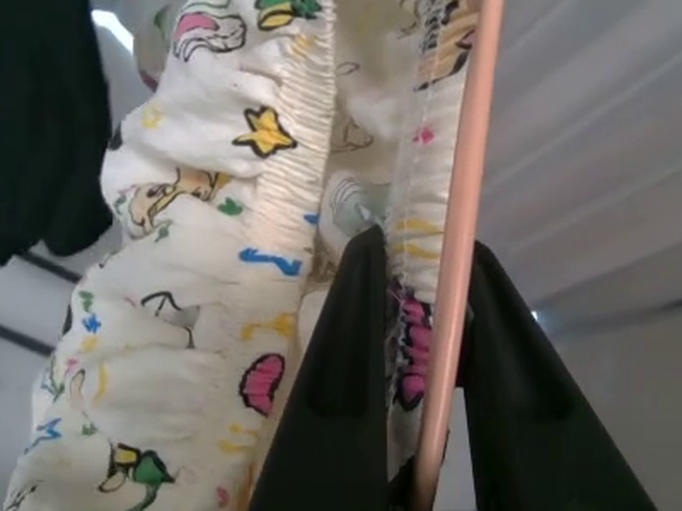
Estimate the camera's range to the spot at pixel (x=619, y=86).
~3.3 ft
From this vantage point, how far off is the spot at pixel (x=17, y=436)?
~3.1 ft
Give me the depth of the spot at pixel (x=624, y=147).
~3.6 ft
